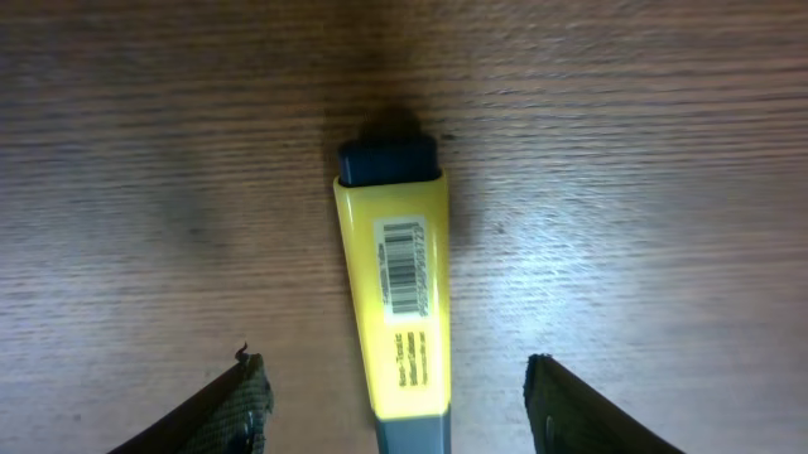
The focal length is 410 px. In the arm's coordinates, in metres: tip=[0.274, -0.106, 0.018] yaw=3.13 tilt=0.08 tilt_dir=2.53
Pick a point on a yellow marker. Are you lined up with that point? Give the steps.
Yellow marker: pixel (403, 314)
Going straight down, the gripper lands at: (396, 332)
Offset right in the image: about 0.002 m
Offset up in the image: about 0.006 m
Image right, in the arm's axes = (cos(yaw), sin(yaw)) = (cos(3.13), sin(3.13)) = (-1.000, 0.012)
Image up, in the arm's axes = (-sin(yaw), cos(yaw)) = (-0.012, -1.000)
Move = offset right * image right + offset up * image up = 0.002 * (-1.000, 0.012) + 0.006 * (-0.012, -1.000) = (-0.002, -0.006) m
Target = tip + move = (0.274, -0.106) + (-0.002, -0.006) = (0.272, -0.112) m
Distance to move = sqrt((-0.002)^2 + (-0.006)^2) = 0.006 m
Lined up (within 0.02 m)? 0.006 < 0.02, so yes
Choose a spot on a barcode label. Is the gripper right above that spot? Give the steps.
Barcode label: pixel (404, 267)
Going straight down, the gripper lands at: (396, 332)
Offset right in the image: about 0.002 m
Offset up in the image: about 0.021 m
Image right, in the arm's axes = (cos(yaw), sin(yaw)) = (cos(3.13), sin(3.13)) = (-1.000, 0.012)
Image up, in the arm's axes = (-sin(yaw), cos(yaw)) = (-0.012, -1.000)
Move = offset right * image right + offset up * image up = 0.002 * (-1.000, 0.012) + 0.021 * (-0.012, -1.000) = (-0.002, -0.021) m
Target = tip + move = (0.274, -0.106) + (-0.002, -0.021) = (0.272, -0.127) m
Distance to move = sqrt((-0.002)^2 + (-0.021)^2) = 0.021 m
Lined up (within 0.02 m)? 0.021 >= 0.02, so no
